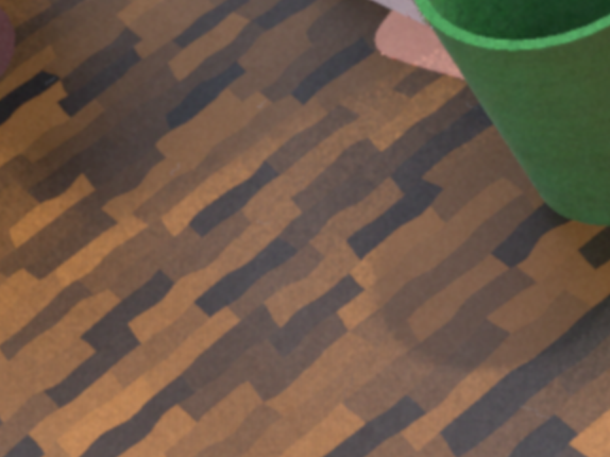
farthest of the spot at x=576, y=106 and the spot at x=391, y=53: spot at x=391, y=53
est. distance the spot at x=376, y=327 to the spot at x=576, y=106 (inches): 4
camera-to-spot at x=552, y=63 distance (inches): 17
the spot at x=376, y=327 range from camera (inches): 20
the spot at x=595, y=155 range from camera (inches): 19
